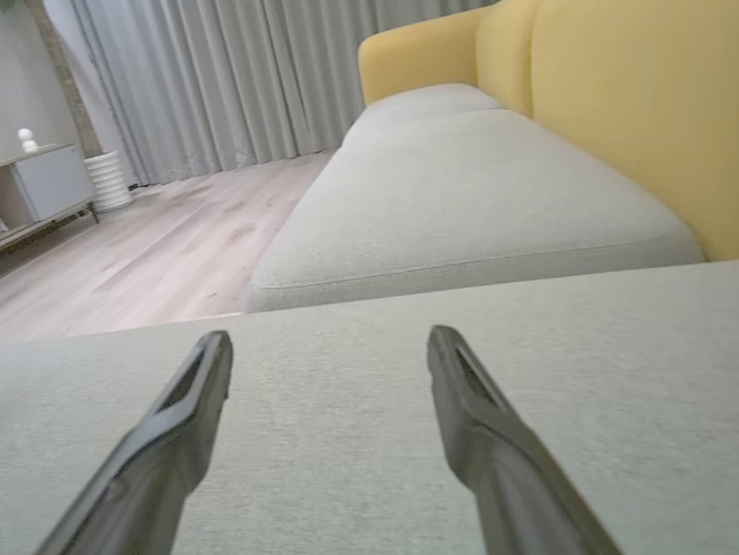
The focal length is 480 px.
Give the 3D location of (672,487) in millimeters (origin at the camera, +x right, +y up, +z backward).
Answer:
(126, -88, -207)

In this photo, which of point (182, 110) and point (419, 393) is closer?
point (419, 393)

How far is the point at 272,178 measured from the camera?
310.5 centimetres

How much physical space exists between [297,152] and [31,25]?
75.17 inches

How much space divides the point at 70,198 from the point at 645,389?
307.1 cm

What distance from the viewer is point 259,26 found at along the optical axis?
3.376 meters

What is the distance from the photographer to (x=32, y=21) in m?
2.987

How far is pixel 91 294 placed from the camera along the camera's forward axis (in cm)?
172.8

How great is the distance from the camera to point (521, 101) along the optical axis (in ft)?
5.084

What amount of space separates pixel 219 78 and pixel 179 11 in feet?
1.644

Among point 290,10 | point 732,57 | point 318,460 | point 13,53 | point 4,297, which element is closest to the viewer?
point 318,460

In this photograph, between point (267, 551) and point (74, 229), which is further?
point (74, 229)

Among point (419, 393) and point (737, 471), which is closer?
point (737, 471)

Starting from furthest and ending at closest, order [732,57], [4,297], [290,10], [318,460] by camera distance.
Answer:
[290,10]
[4,297]
[732,57]
[318,460]

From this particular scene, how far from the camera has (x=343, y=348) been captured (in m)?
0.352

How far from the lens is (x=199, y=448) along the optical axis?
3.16 inches

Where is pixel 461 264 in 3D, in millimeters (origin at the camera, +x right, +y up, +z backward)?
(106, 14, -578)

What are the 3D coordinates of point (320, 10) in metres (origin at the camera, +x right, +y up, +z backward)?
(-0.334, 1.788, -3.330)

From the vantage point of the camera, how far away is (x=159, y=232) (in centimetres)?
239.6

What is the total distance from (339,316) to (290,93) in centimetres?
345.8

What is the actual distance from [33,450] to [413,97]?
7.027ft

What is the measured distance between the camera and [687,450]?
22.3 centimetres

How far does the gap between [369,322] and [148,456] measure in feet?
1.048
